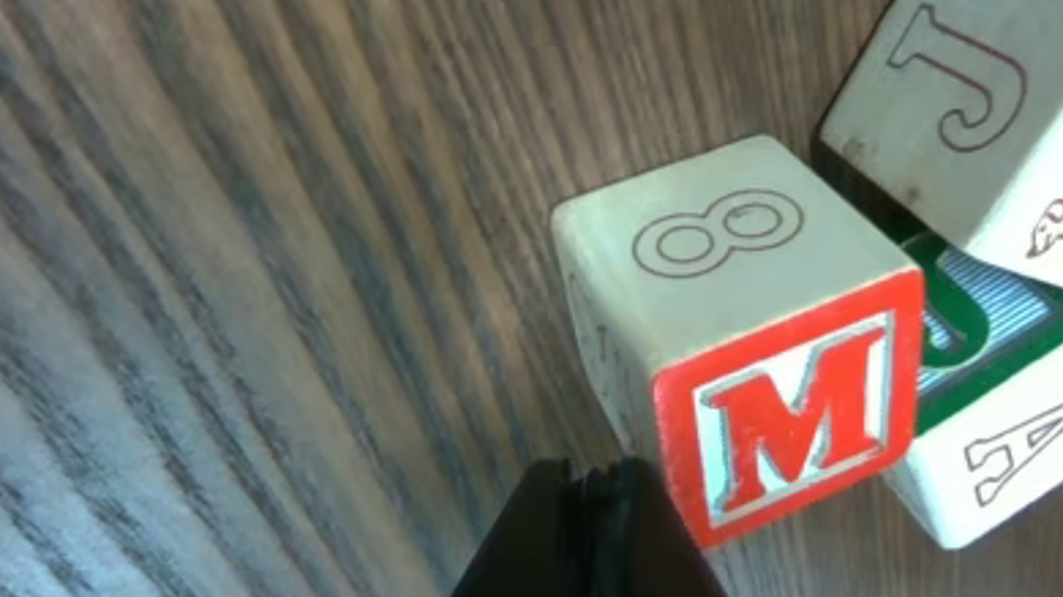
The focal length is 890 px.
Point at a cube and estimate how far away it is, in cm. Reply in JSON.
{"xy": [745, 295], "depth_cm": 8.7}
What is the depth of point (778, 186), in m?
0.100
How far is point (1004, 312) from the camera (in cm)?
11.0
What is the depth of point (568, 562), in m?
0.075
